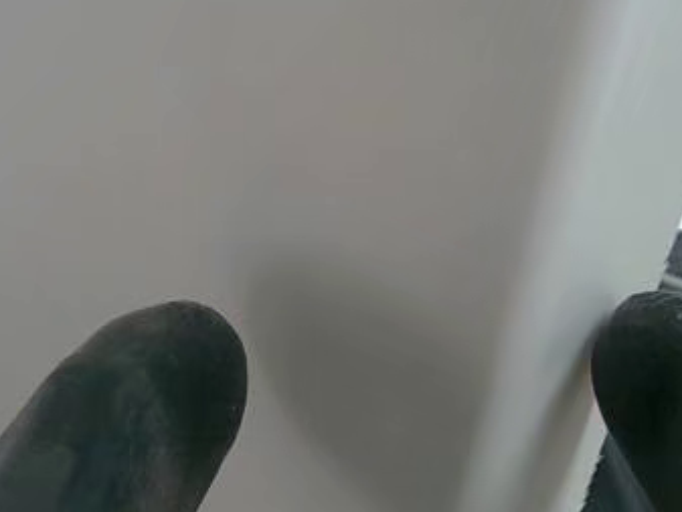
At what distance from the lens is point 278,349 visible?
4.44 inches

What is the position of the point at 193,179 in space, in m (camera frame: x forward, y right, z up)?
(0.114, -0.020, 0.011)

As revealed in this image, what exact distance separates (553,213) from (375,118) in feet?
0.07

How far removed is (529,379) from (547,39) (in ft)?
0.12

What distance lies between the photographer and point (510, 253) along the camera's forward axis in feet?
0.28

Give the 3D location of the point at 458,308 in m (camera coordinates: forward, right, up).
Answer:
(0.093, 0.013, -0.006)

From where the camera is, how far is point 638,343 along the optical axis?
8.9 cm

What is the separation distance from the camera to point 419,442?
10.2 centimetres

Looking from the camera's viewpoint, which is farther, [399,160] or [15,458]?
[399,160]

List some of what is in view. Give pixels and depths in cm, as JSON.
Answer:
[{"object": "leg", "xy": [302, 112], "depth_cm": 9.9}]

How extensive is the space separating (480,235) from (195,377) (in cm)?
3.4

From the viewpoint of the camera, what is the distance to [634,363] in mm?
90

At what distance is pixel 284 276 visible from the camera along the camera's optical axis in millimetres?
109

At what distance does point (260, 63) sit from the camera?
10.1 centimetres

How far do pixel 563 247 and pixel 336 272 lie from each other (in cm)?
2.9

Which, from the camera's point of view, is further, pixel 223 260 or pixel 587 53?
pixel 223 260

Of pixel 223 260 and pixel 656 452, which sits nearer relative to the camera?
pixel 656 452

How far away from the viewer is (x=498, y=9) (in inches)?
3.19
